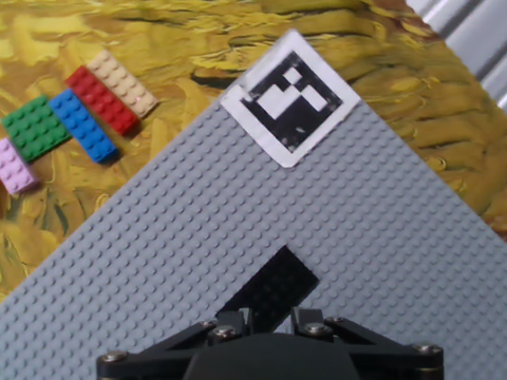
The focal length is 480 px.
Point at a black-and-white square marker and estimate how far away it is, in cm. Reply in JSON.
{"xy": [290, 98], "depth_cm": 32.3}
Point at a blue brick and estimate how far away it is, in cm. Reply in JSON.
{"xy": [68, 107], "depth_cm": 30.3}
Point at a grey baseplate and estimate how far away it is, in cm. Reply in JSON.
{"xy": [419, 272], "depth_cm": 32.4}
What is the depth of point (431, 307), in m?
0.323
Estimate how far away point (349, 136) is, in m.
0.326
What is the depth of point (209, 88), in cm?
32.1
